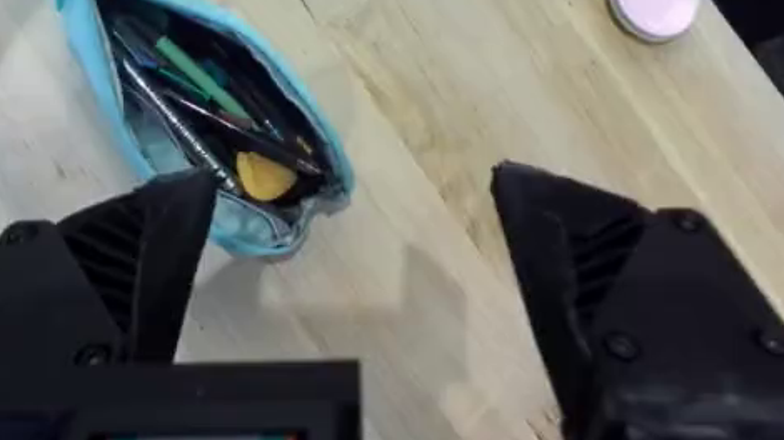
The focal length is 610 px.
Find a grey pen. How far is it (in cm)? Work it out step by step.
Pixel: (189, 142)
Opposite edges: (120, 60), (239, 195)
Size in pixels = sqrt((239 - 120)^2 + (195 - 60)^2) = 180 px
True size: about 11.2 cm
Distance from the camera = focal length * true size / size in pixels = 610 * 11.2 / 180 = 38.0 cm
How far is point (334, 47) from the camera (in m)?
0.47
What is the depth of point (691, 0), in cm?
51.2
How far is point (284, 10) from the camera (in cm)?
46.4
